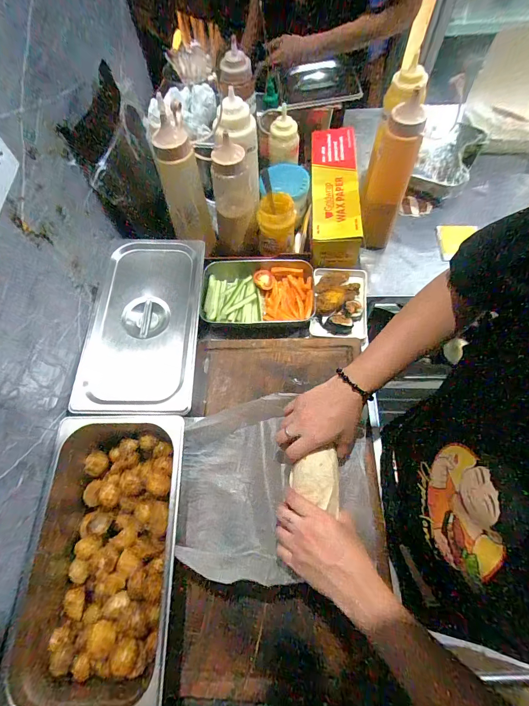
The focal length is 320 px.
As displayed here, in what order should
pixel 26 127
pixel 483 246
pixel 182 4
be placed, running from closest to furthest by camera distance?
pixel 483 246, pixel 26 127, pixel 182 4

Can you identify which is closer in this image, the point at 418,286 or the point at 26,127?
the point at 26,127

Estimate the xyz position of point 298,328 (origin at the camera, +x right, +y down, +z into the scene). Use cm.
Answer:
(6.8, -4.9, 65.2)

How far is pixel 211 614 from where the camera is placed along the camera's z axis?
1.441 feet

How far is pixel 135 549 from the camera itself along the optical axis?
42.9 centimetres

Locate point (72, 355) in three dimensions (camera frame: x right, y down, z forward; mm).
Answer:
(-284, 3, 470)

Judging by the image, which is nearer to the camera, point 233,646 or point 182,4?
point 233,646

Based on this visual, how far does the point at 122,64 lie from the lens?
58.6 centimetres

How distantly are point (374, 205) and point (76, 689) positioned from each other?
917mm

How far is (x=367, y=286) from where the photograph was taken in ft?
2.254

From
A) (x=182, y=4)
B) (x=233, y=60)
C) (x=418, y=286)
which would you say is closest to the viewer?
(x=233, y=60)

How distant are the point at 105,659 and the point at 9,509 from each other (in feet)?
0.704

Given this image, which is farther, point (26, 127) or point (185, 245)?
point (185, 245)

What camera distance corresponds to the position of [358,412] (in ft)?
1.380

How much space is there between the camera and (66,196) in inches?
17.97

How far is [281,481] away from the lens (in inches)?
19.22

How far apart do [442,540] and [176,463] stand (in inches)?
12.60

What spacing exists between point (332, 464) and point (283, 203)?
499mm

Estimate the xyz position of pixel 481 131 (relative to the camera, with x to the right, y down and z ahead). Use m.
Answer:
(0.505, -0.517, 0.773)

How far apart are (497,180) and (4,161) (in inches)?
38.10

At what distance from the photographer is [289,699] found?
0.393 meters

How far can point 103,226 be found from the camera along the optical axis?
1.799ft

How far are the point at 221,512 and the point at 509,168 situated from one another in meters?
0.988
